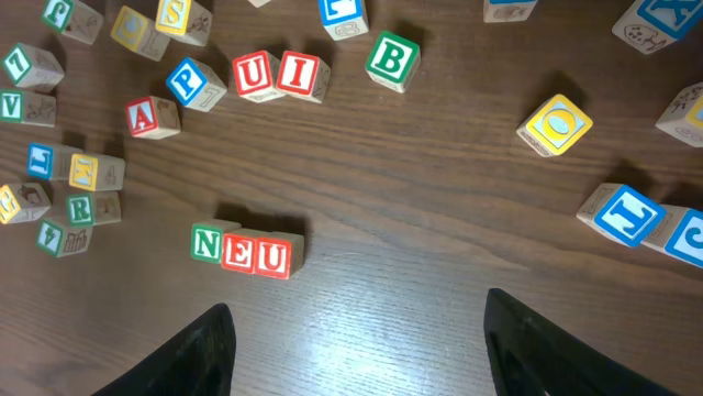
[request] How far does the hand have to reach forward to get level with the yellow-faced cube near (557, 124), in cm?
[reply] 15.7
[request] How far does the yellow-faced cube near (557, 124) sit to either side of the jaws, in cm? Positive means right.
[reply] +13.5
